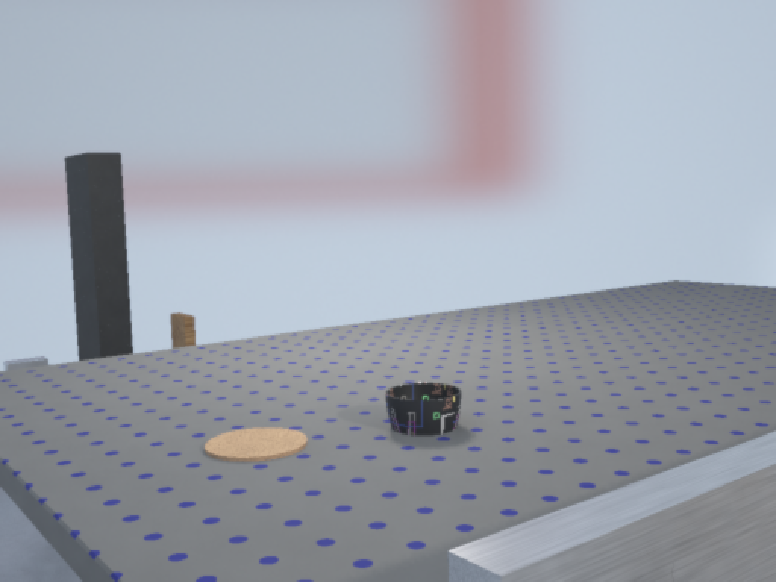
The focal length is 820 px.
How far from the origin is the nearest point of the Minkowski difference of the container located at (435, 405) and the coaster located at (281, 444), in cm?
8.4

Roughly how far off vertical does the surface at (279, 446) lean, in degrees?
88

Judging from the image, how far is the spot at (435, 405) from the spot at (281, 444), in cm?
14.8

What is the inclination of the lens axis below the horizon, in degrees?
6

